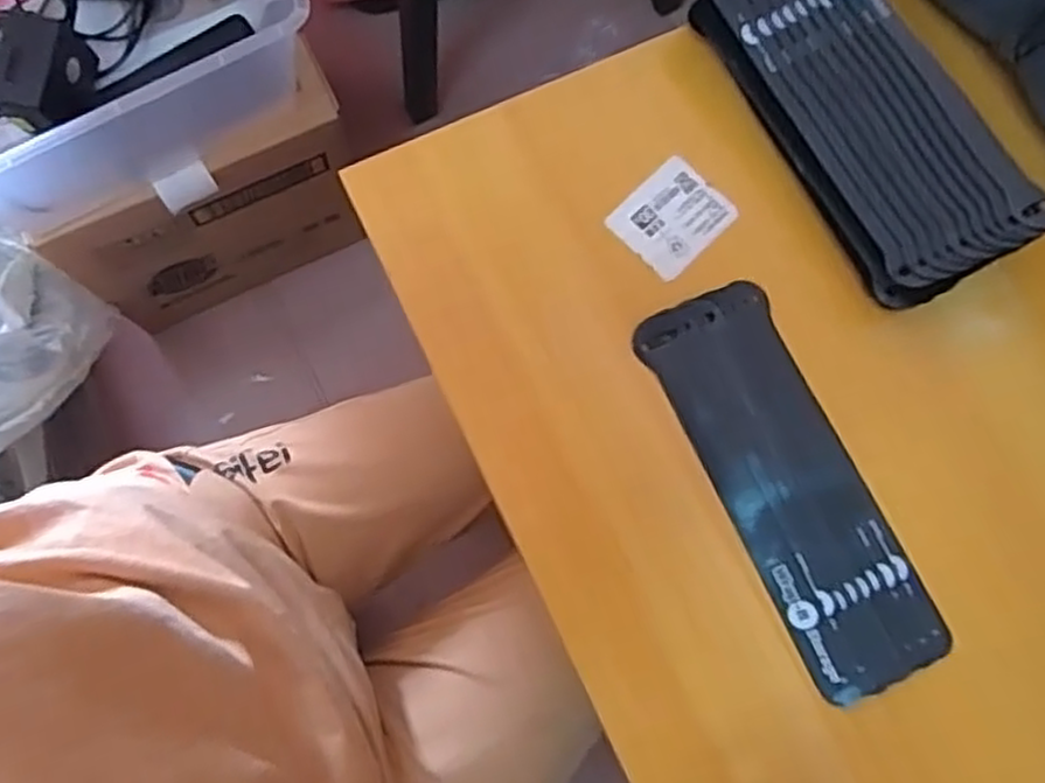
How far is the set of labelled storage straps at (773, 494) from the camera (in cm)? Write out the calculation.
Edges: (689, 298), (899, 684)
True span ≈ 21.9 cm
Apparent span = √((899 - 689)² + (684 - 298)²) = 439 px
Focal length ≈ 820 px
Depth = focal length × true span / apparent span = 820 × 21.9 / 439 = 40.9 cm
